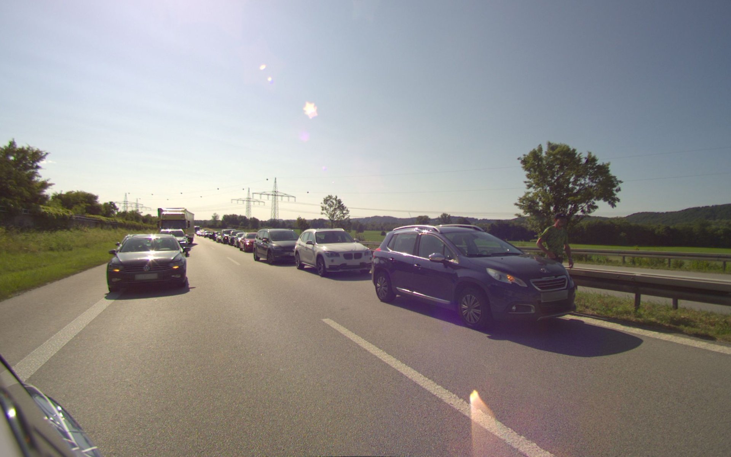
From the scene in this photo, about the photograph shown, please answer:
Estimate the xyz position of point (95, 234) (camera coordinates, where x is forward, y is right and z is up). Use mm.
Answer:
(38055, -26472, -709)

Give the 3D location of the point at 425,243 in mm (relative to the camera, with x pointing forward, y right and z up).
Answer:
(6858, 1194, -294)

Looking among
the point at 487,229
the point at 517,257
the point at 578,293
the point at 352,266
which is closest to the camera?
the point at 578,293

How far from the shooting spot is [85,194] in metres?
47.3

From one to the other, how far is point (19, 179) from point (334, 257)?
26.3 m

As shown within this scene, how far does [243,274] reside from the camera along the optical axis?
1348cm

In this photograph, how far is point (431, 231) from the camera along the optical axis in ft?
21.8

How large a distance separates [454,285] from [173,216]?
3789 centimetres

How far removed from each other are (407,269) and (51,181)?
100 ft

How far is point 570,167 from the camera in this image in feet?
86.5

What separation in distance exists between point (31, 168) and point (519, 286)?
32480mm

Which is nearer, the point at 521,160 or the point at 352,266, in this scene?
the point at 352,266

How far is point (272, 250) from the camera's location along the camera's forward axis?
1684 centimetres

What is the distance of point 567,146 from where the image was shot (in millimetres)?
26522

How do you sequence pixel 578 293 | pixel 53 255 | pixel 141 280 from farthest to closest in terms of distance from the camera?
pixel 53 255 → pixel 141 280 → pixel 578 293

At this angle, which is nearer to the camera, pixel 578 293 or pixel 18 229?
pixel 578 293

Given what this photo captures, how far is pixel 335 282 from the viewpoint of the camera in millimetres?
11153

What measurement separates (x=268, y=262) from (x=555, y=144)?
2320 cm

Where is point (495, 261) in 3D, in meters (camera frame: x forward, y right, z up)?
(5.47, 1.95, -0.48)

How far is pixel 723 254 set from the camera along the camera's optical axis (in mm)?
15448

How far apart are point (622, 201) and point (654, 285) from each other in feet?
75.8

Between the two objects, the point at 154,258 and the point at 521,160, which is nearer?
the point at 154,258

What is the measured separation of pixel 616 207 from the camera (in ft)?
86.7
